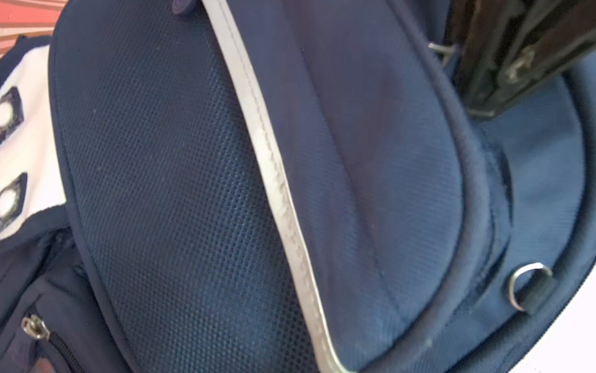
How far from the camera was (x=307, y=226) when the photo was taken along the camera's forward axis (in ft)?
0.318

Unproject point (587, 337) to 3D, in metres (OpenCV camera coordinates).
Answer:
(0.183, 0.089, 0.184)

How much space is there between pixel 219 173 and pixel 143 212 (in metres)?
0.041

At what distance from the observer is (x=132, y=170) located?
151mm

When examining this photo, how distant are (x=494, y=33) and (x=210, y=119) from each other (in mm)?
99

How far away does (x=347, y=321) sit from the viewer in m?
0.084

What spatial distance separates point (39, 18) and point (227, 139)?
1.282ft

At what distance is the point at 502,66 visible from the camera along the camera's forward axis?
7.8cm

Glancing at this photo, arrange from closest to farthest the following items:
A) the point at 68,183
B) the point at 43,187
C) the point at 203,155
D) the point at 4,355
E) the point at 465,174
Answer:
the point at 465,174, the point at 203,155, the point at 68,183, the point at 43,187, the point at 4,355

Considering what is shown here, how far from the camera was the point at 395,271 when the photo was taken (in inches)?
3.22

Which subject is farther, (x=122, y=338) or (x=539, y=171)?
(x=122, y=338)

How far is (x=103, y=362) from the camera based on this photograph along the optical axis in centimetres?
16.0

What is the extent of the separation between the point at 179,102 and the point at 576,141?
145 mm

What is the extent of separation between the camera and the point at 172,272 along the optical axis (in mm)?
131

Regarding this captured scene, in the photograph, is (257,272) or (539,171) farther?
(257,272)

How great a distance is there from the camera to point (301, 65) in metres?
0.106

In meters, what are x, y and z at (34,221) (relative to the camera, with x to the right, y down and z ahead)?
(-0.135, 0.017, 0.186)

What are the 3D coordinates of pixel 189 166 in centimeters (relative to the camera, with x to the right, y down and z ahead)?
(-4.1, -0.7, 13.4)

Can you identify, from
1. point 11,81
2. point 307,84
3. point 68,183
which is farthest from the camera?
point 11,81

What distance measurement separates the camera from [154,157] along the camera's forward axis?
146 mm

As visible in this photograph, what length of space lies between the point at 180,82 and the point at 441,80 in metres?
0.109

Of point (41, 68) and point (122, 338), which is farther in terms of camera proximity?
point (41, 68)

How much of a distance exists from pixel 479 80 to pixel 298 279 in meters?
0.071
